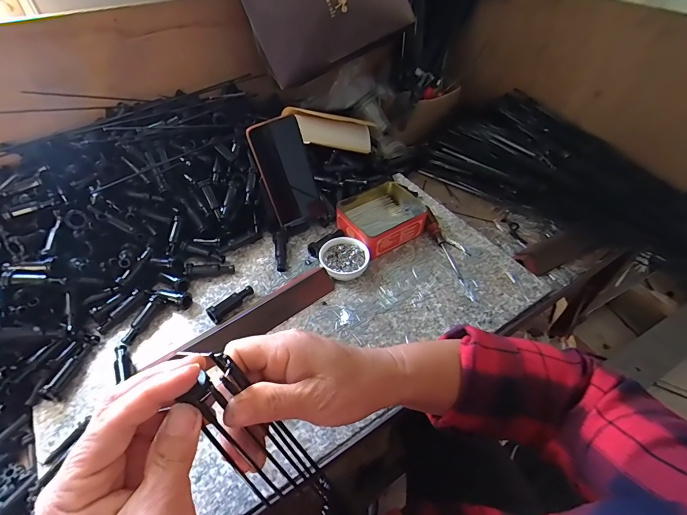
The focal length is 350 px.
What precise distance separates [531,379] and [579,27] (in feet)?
2.158

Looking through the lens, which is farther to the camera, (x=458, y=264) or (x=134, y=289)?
(x=458, y=264)

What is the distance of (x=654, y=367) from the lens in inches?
46.97

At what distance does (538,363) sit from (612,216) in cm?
42.8

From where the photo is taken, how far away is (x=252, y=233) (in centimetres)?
56.2

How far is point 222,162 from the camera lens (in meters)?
0.581

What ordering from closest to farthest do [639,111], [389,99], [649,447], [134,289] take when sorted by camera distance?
[649,447] → [134,289] → [639,111] → [389,99]

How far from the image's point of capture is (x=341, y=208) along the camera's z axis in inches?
22.96

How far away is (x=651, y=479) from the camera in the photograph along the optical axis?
0.734 feet

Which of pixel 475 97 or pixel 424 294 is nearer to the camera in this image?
pixel 424 294

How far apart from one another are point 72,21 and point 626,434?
2.589ft

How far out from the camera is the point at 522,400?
285 millimetres

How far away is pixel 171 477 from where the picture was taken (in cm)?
16.5

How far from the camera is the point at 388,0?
24.41 inches

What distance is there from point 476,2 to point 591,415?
2.645 feet

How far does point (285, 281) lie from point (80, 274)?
27.4 centimetres

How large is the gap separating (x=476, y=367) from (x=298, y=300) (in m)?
0.273

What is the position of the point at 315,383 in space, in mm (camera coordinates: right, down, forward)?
(-17, 79, 221)

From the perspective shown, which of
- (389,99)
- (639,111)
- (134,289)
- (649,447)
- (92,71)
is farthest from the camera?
(389,99)

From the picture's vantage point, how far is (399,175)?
2.352ft

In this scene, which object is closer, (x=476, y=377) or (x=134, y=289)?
(x=476, y=377)

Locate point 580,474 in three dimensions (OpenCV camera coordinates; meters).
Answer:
(0.183, 0.168, 0.271)

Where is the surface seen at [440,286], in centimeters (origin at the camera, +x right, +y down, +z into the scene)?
(14.4, 4.3, 51.9)
